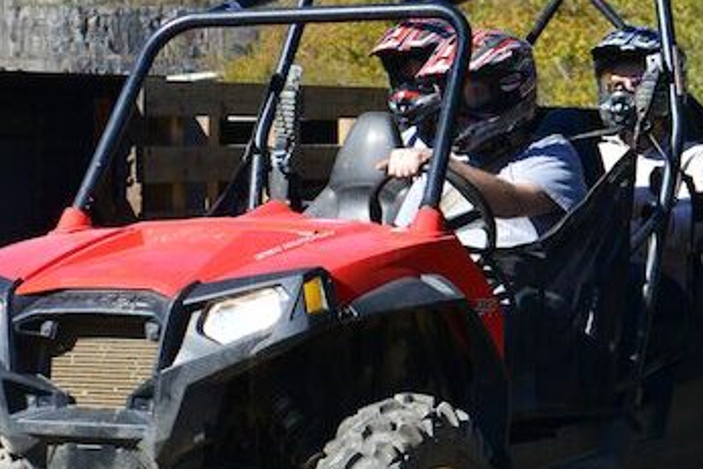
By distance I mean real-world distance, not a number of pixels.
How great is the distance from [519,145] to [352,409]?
5.45 feet

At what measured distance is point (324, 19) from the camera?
1070 centimetres

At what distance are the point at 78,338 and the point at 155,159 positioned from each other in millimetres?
8412

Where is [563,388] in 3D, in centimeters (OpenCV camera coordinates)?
(61, 45, 1110)

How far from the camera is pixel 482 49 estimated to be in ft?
36.5

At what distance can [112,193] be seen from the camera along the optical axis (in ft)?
56.8

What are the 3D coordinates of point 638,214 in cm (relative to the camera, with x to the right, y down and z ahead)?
(92, -7, 1228)

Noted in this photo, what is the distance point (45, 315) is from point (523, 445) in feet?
6.15

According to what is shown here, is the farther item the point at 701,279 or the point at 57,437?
the point at 701,279

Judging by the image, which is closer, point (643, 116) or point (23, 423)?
point (23, 423)

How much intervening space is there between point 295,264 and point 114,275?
20.8 inches

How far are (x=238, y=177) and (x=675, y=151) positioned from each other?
1.38 metres

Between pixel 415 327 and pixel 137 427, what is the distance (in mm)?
1133

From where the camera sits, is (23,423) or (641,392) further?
(641,392)

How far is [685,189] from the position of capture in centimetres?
1283

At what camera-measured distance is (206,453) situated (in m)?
9.51

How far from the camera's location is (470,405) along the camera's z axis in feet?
33.8

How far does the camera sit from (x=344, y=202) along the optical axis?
11173 millimetres

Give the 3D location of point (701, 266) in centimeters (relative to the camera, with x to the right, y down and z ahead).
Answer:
(116, 11, 1266)

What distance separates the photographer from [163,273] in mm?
9574

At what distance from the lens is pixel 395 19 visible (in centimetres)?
1013
